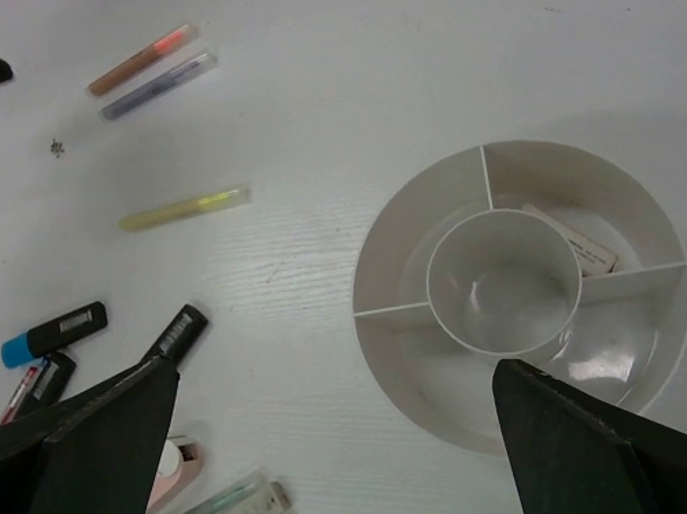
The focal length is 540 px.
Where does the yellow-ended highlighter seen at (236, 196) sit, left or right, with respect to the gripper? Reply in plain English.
Relative to the gripper, the yellow-ended highlighter is on the left.

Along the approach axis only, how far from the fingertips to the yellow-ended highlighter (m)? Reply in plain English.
Measured along the approach axis, the fingertips are short of the yellow-ended highlighter by 0.250 metres.

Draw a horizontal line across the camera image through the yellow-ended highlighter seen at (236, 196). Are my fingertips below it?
Yes.

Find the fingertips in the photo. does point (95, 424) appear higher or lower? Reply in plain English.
In the photo, point (95, 424) appears lower than the fingertips.

